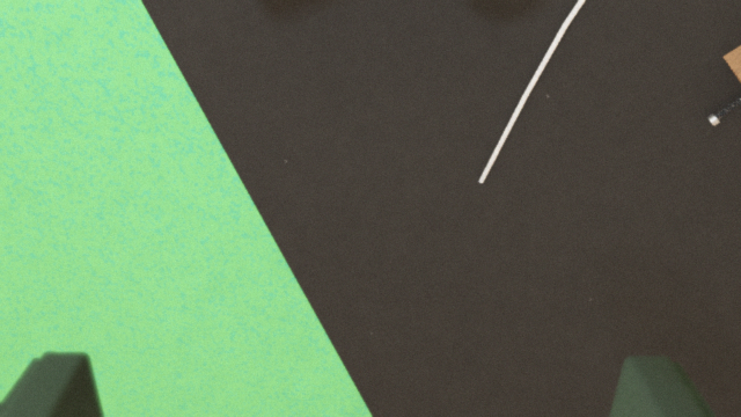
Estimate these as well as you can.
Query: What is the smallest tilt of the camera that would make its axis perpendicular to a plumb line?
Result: 52°
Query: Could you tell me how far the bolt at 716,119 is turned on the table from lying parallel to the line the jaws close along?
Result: 52°
